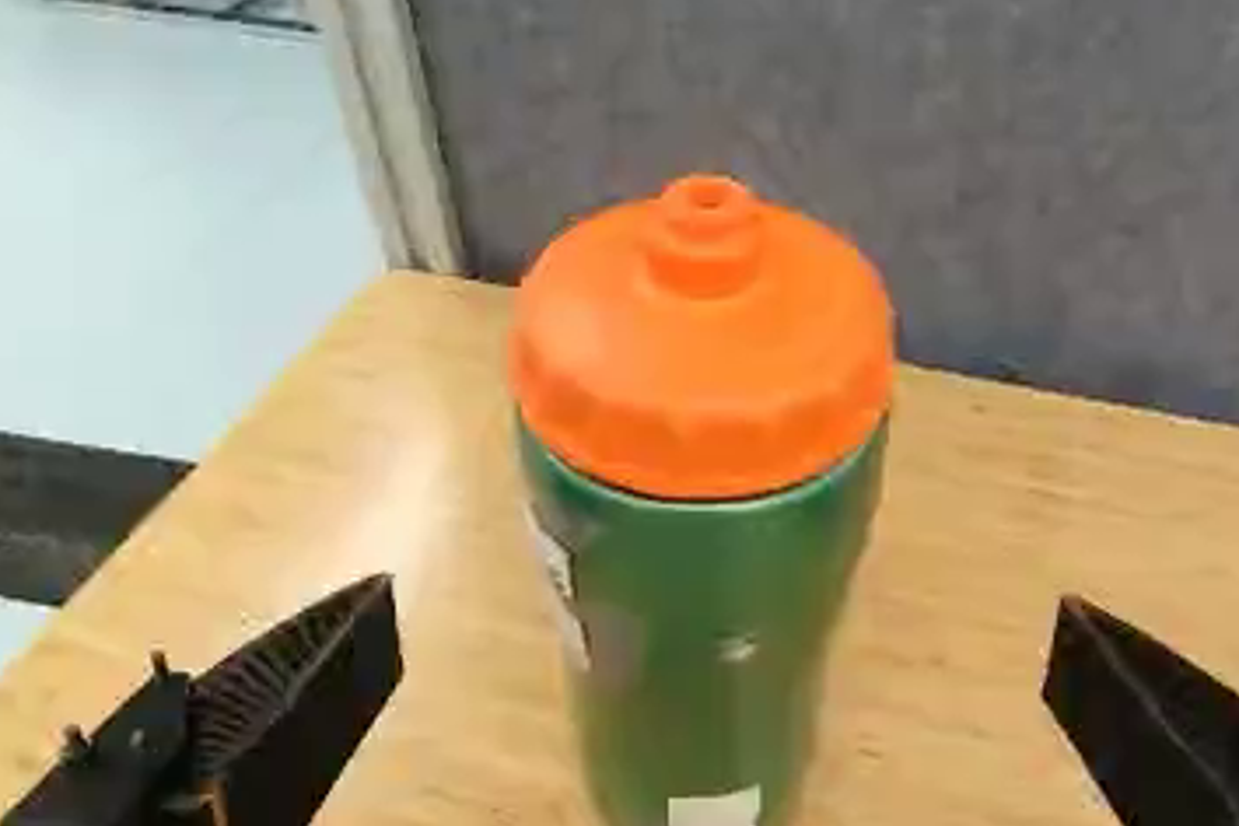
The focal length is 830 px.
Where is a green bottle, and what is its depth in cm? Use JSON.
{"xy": [701, 334], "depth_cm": 13.1}
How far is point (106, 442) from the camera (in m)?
1.333
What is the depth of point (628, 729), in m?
0.194
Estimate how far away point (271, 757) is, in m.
0.132
